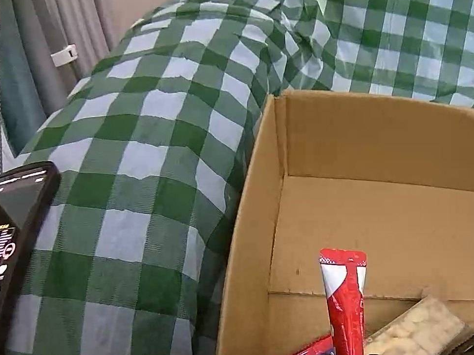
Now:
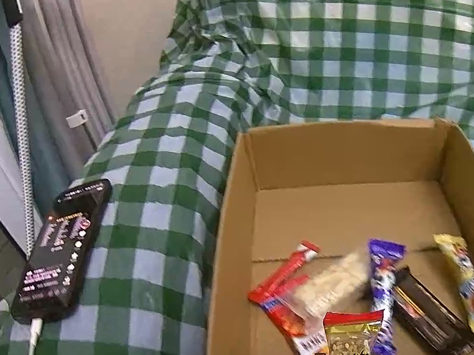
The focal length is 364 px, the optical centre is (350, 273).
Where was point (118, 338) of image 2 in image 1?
out of view
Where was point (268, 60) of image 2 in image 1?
[314, 0]
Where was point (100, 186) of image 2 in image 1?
[41, 175]
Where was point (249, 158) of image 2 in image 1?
[280, 130]
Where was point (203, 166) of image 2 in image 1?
[209, 143]
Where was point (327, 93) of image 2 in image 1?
[384, 53]
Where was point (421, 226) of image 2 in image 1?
out of view
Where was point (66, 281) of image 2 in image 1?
out of view
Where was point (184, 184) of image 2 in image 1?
[174, 177]
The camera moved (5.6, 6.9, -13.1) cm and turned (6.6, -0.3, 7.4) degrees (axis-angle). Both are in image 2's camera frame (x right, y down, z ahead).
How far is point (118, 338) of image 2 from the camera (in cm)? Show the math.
Same point in image 1: out of view, so can't triangulate
Estimated depth ≈ 23.4 cm
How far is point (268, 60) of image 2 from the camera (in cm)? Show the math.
Same point in image 1: (314, 0)
Lens distortion: too large to triangulate
Estimated depth ≈ 56.3 cm
